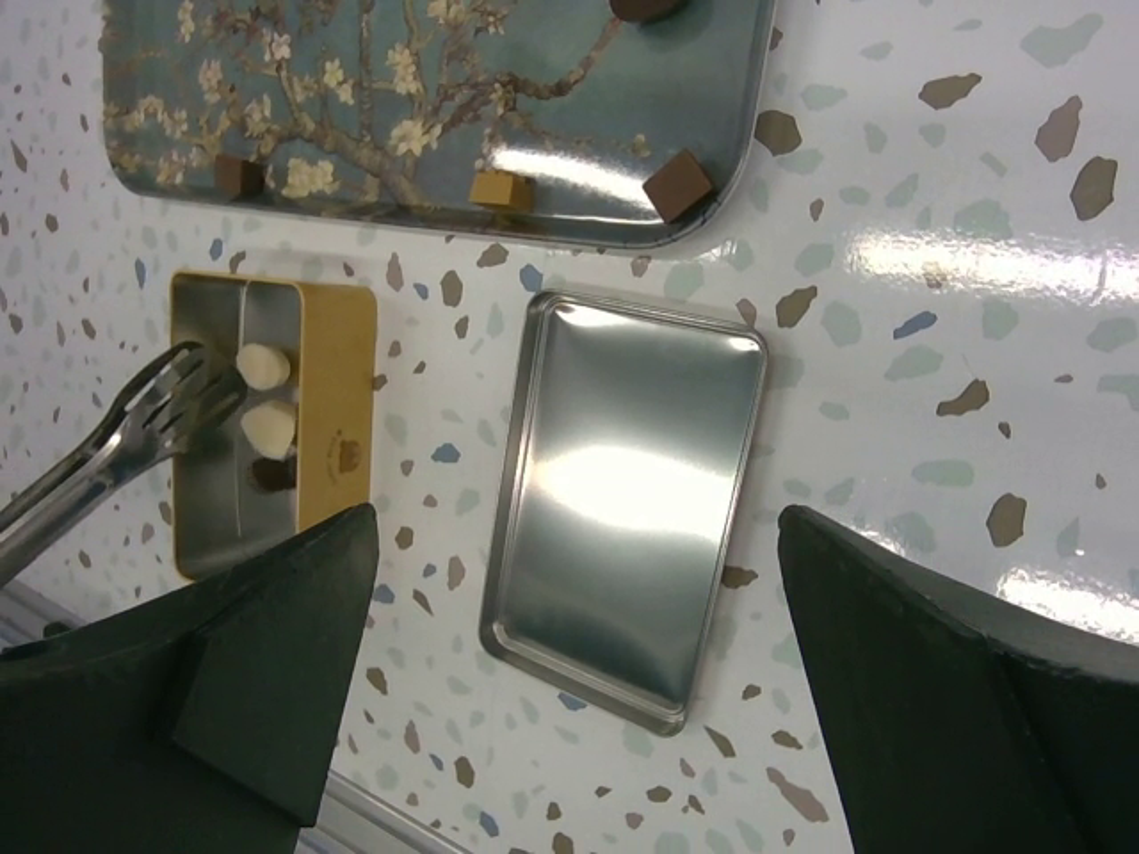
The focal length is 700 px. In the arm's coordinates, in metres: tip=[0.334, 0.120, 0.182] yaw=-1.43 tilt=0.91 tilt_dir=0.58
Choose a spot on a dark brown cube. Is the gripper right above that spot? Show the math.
Dark brown cube: pixel (678, 185)
Where the gripper would land: (774, 452)
Gap right in the picture ≈ -0.033 m
Gap up in the picture ≈ 0.109 m
Picture right, in the arm's axes = (cos(yaw), sin(yaw)) = (cos(-1.43), sin(-1.43)) = (0.140, -0.990)
Picture up, in the arm's axes = (-sin(yaw), cos(yaw)) = (0.990, 0.140)
Move = gap right × picture right + gap up × picture up = -0.033 × (0.140, -0.990) + 0.109 × (0.990, 0.140) = (0.103, 0.048) m
Target = tip + move = (0.334, 0.120) + (0.103, 0.048) = (0.437, 0.168) m
Distance to move = √(0.103² + 0.048²) = 0.114 m
Lined up (within 0.02 m)? 0.114 ≥ 0.02, so no
